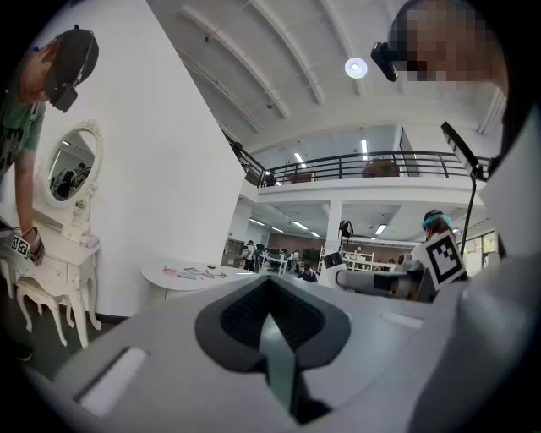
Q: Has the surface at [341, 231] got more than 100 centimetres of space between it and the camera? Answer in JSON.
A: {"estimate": true}
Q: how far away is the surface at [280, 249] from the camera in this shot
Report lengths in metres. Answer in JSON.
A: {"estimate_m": 6.036}
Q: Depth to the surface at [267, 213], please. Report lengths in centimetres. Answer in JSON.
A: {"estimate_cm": 517.1}
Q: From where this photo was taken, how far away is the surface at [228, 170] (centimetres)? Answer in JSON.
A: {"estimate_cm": 154.7}
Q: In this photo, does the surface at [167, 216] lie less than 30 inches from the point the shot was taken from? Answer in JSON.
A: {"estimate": false}
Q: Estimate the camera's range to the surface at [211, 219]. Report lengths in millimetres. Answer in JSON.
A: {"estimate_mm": 1398}
